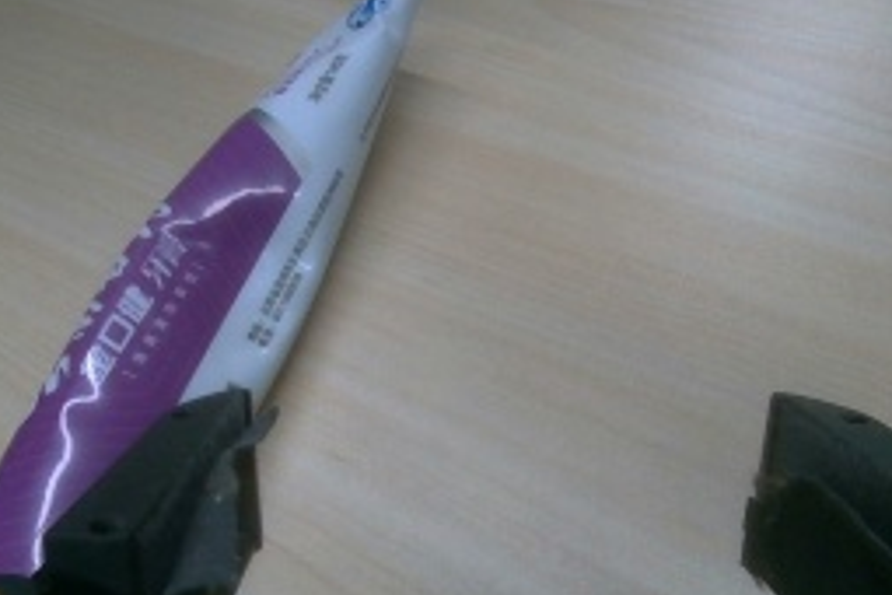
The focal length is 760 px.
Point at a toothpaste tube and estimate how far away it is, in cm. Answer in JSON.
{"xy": [197, 309], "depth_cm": 14.5}
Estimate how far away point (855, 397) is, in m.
0.149
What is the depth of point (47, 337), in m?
0.179
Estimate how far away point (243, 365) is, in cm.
14.6
